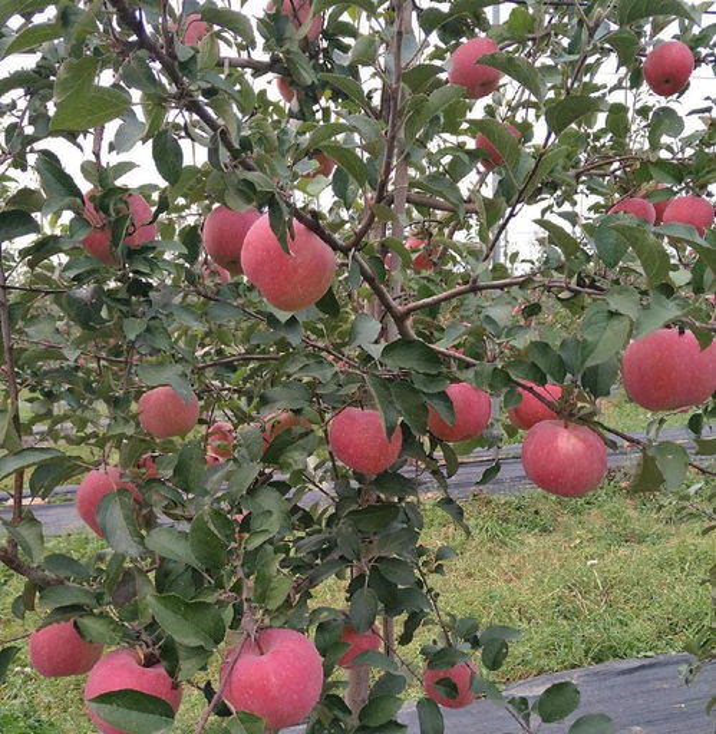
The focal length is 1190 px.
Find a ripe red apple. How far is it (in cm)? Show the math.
Position in the image: (286, 268)
Edges: (244, 240), (327, 288)
Span in the image = sqrt((327 - 244)^2 + (288 - 240)^2) = 96 px
Actual span ≈ 9.0 cm
Distance from the camera = focal length * actual span / span in the image = 1190 * 9.0 / 96 = 111.6 cm
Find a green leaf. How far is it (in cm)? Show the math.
Position in the image: (91, 109)
Edges: (50, 122), (129, 96)
Span in the image = sqrt((129 - 50)^2 + (122 - 96)^2) = 83 px
Actual span ≈ 6.8 cm
Distance from the camera = focal length * actual span / span in the image = 1190 * 6.8 / 83 = 97.5 cm
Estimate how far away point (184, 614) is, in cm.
97.4
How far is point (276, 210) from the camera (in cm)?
99.9
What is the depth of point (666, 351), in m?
1.163
